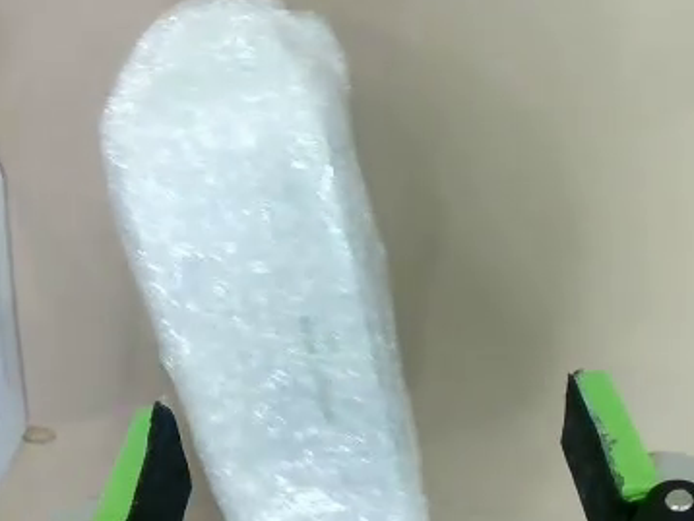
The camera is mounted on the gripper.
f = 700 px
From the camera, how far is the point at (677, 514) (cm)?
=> 9.3 cm
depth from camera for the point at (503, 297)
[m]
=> 0.246 m
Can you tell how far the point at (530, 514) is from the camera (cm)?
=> 28.9 cm
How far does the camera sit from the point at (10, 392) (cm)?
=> 24.6 cm
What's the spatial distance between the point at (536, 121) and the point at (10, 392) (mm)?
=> 216 mm
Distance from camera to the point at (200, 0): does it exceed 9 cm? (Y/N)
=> Y
